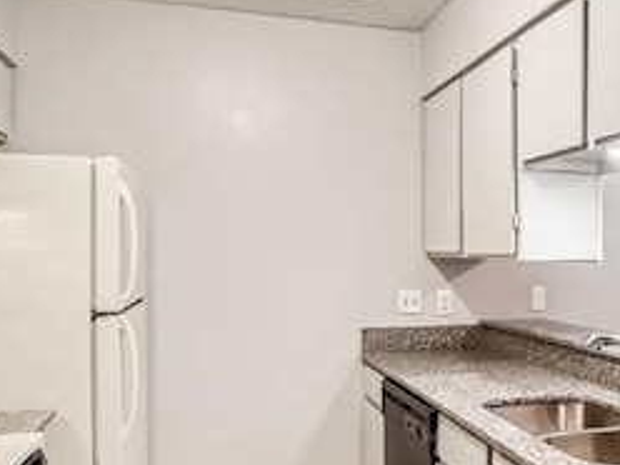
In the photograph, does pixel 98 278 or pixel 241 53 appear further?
pixel 241 53

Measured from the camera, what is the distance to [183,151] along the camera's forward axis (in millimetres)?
3309

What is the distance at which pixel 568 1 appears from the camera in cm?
208

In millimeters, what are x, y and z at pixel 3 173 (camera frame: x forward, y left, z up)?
(2399, 934, 177)

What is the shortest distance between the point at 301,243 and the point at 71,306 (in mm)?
1220

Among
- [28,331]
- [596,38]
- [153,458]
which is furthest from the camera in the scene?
[153,458]

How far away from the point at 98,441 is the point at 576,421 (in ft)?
5.22

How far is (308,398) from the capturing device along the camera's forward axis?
131 inches

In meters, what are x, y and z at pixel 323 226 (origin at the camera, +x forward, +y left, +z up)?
(3.38, -0.09, 0.02)

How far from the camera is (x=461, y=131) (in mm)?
2944

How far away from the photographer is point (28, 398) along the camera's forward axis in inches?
93.3

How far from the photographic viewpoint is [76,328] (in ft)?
7.86

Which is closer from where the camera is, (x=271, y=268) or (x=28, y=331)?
(x=28, y=331)

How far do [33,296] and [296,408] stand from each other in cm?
138

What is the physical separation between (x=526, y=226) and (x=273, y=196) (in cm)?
133

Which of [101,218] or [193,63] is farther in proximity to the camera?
[193,63]

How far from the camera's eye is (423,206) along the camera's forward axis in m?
3.45

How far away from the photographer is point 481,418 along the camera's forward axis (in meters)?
1.97

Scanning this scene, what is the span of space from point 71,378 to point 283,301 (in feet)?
3.79

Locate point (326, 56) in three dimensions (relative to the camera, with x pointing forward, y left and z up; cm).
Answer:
(342, -11, 84)

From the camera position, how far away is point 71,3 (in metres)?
3.28

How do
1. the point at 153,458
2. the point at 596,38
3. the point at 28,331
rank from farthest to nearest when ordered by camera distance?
the point at 153,458, the point at 28,331, the point at 596,38

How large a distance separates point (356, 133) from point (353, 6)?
588 mm
